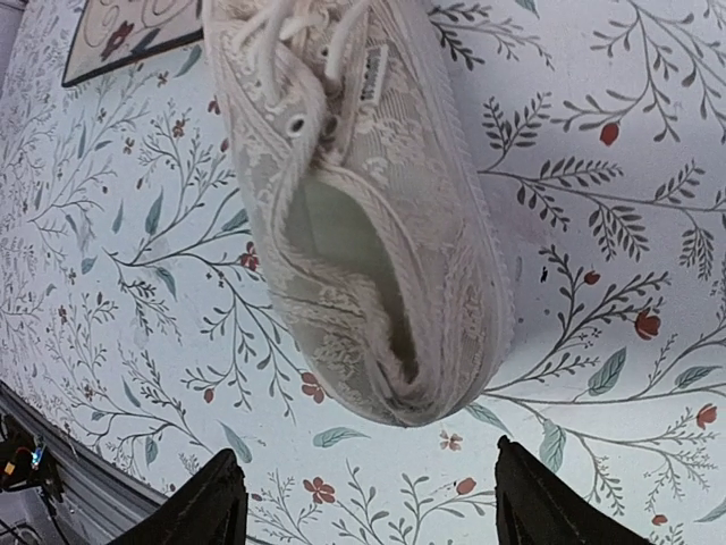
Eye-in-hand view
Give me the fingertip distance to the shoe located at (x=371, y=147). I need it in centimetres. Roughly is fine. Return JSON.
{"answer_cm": 9}
